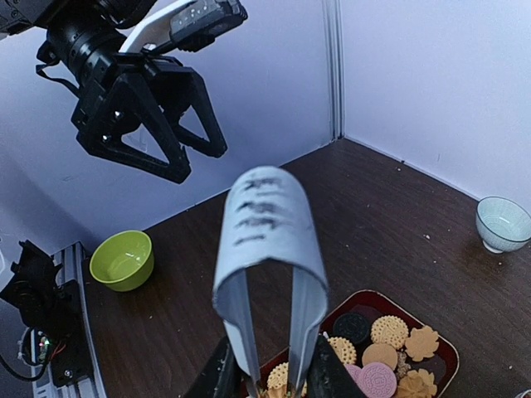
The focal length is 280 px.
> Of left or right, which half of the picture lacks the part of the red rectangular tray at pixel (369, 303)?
Left.
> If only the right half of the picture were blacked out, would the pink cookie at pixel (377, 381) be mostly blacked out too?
Yes.
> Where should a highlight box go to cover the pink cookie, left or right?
Right.
